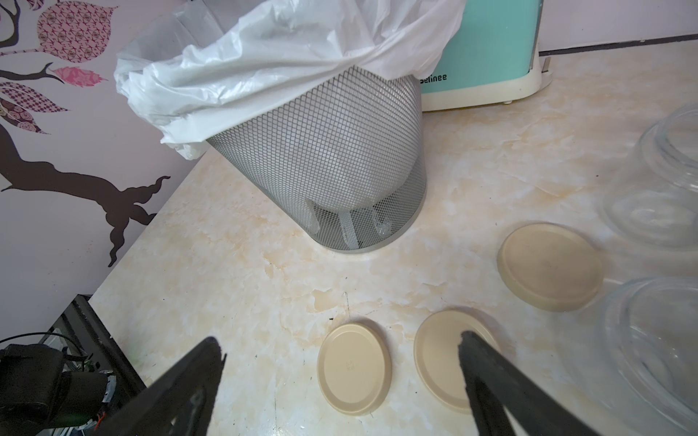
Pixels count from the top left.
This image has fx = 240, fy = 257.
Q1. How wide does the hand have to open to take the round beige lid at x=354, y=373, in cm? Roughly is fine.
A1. Maybe 9 cm.

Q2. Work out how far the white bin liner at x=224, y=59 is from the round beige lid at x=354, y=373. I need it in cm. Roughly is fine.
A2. Approximately 30 cm.

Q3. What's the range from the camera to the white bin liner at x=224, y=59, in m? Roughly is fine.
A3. 0.13 m, roughly.

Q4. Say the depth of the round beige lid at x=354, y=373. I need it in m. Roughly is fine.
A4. About 0.28 m from the camera.

